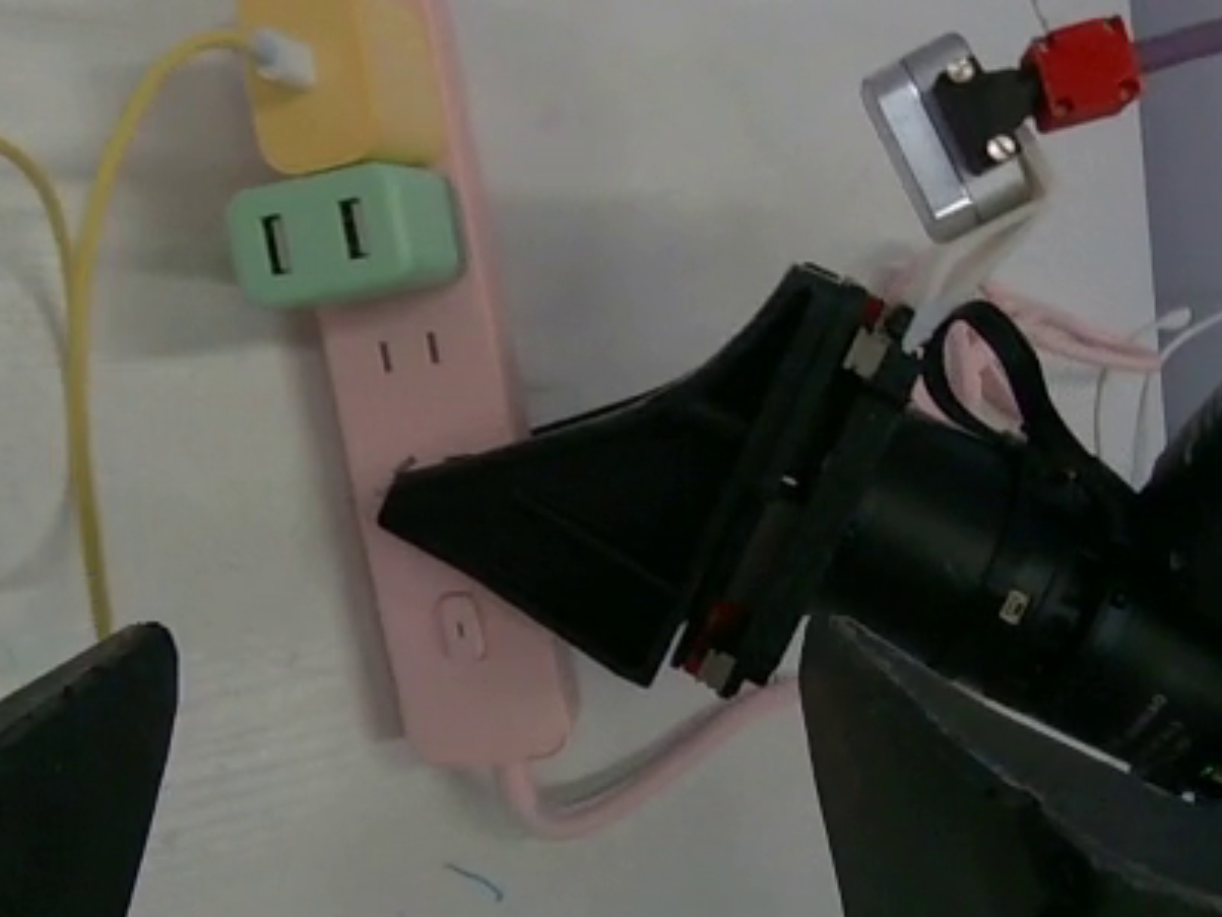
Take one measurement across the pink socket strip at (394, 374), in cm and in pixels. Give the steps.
Actual size ≈ 4.6 cm
Edges: (332, 385), (509, 354)
Size in the image = √((509 − 332)² + (385 − 354)²) = 180 px
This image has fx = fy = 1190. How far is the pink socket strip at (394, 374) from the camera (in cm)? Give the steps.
Depth = focal length × actual size / size in the image = 1190 × 4.6 / 180 = 30.4 cm
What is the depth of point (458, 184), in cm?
28.4
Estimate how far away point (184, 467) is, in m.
0.292
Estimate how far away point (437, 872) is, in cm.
33.2
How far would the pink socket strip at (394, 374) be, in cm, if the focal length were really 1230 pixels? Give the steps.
Depth = focal length × actual size / size in the image = 1230 × 4.6 / 180 = 31.4 cm
